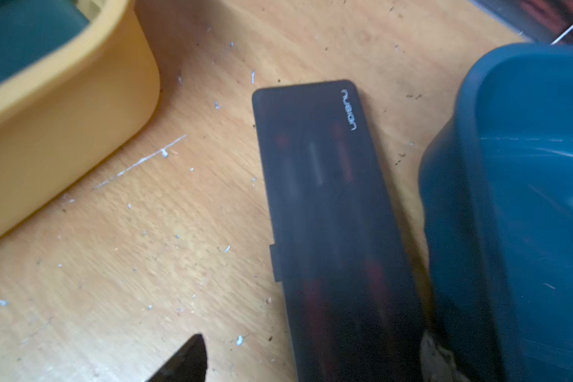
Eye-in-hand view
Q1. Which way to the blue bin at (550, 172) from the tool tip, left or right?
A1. Right.

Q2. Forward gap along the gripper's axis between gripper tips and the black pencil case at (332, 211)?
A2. Approximately 6.5 centimetres.

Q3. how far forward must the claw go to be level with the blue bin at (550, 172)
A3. Approximately 11.3 centimetres.

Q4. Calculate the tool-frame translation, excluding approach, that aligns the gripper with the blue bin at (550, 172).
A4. 17.1 centimetres right and 2.3 centimetres up.

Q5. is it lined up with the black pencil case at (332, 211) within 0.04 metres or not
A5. Yes.

